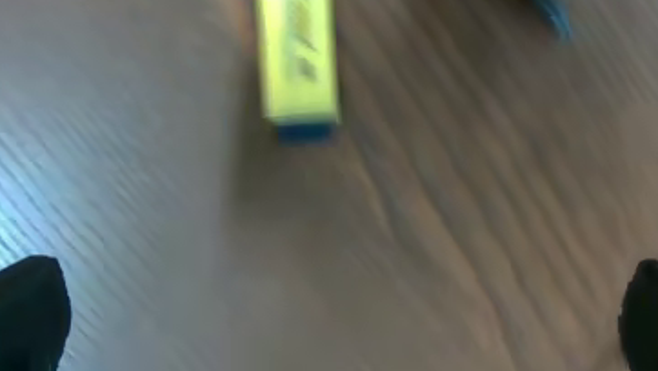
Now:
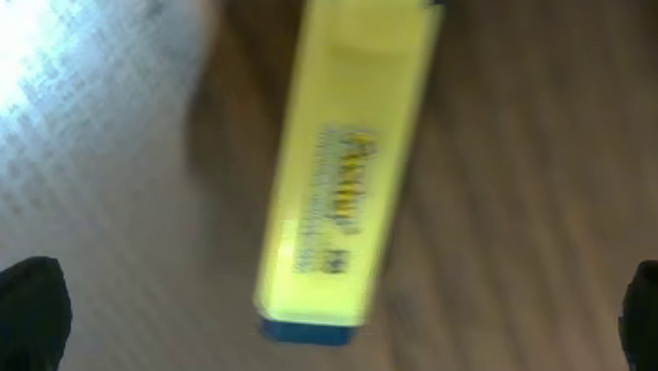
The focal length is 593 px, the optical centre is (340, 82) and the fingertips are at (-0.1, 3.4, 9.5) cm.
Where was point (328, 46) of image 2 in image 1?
out of view
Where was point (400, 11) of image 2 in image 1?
out of view
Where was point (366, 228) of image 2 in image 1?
[319, 47]
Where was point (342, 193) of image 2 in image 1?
[298, 24]
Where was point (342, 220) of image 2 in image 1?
[303, 41]
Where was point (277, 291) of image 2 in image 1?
[274, 96]
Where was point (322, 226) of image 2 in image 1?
[292, 46]
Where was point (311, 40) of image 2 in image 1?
out of view
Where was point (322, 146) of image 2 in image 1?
out of view
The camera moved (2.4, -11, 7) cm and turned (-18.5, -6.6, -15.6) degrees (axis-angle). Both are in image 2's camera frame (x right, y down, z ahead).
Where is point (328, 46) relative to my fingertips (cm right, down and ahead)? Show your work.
Same point in image 1: out of view, so can't triangulate
Depth ≈ 11.5 cm
Right of the camera = (x − centre x) × depth / focal length = (328 − 340) × 11.5 / 593 = -0.2 cm
Down from the camera = (y − centre y) × depth / focal length = (46 − 82) × 11.5 / 593 = -0.7 cm
From the fingertips = (right, down, depth) − fingertips = (-0.2, -0.7, 11.5) − (-0.1, 3.4, 9.5) = (-0.1, -4.1, 2.0) cm
Between the fingers? no
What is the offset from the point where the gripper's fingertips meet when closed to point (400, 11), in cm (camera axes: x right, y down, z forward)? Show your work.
Same point in image 1: out of view, so can't triangulate
Depth ≈ 11.4 cm
Right of the camera = (x − centre x) × depth / focal length = (400 − 340) × 11.4 / 593 = 1.2 cm
Down from the camera = (y − centre y) × depth / focal length = (11 − 82) × 11.4 / 593 = -1.4 cm
From the fingertips = (right, down, depth) − fingertips = (1.2, -1.4, 11.4) − (-0.1, 3.4, 9.5) = (1.3, -4.8, 1.9) cm
Between the fingers? no
